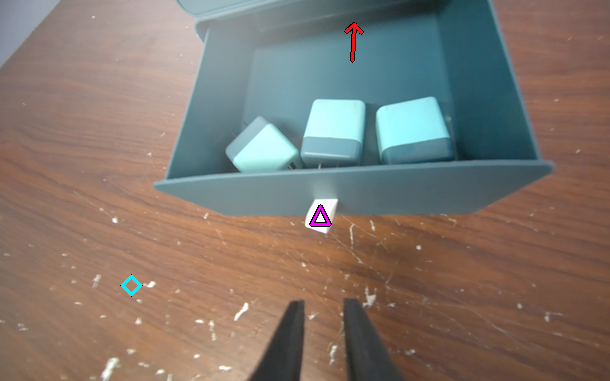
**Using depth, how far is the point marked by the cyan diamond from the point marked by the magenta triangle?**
177 millimeters

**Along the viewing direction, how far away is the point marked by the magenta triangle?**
123 millimeters

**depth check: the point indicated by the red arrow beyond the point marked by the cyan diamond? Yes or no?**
Yes

